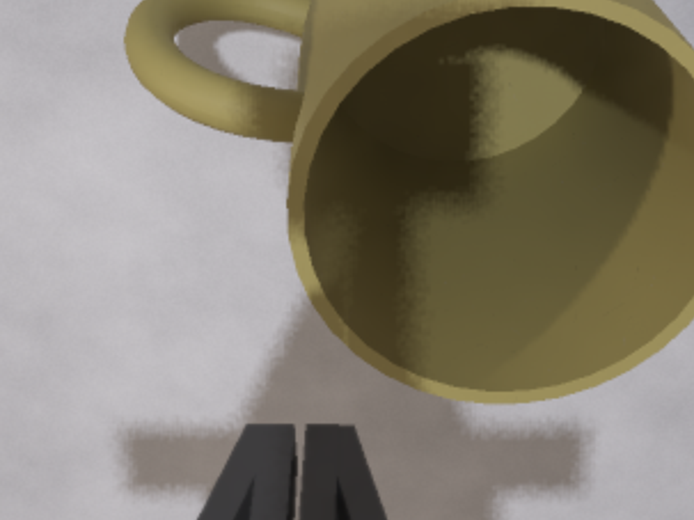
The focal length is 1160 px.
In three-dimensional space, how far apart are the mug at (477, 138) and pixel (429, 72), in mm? About 24 mm
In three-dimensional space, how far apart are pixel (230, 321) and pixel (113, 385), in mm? About 44 mm
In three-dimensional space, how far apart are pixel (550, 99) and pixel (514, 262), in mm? About 65 mm
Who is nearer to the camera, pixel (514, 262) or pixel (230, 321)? Pixel (514, 262)
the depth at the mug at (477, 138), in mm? About 316 mm
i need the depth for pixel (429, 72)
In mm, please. About 307 mm
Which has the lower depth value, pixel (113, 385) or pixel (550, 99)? Pixel (550, 99)
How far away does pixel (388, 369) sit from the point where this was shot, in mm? About 220 mm
